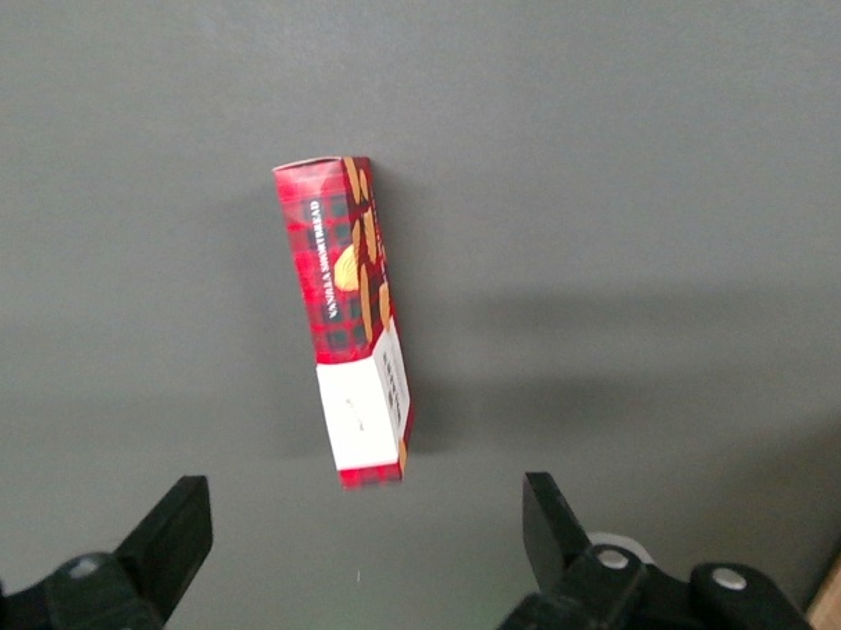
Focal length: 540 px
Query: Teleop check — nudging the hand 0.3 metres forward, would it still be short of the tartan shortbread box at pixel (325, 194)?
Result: Nope
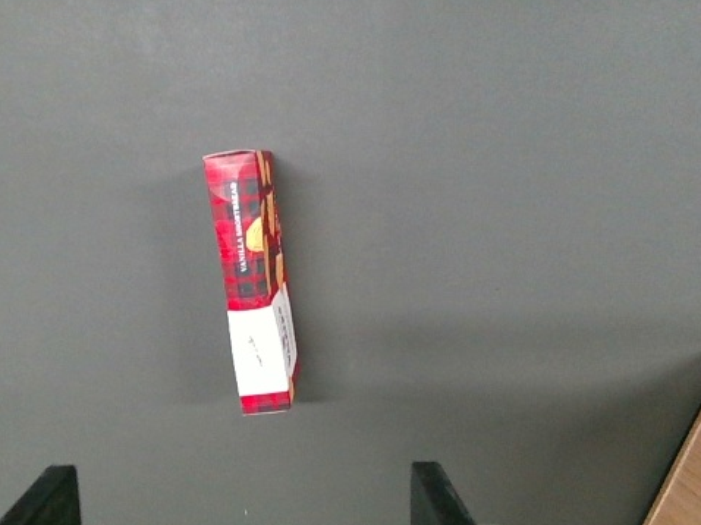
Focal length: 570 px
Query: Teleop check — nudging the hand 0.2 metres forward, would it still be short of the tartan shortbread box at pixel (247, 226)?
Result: Yep
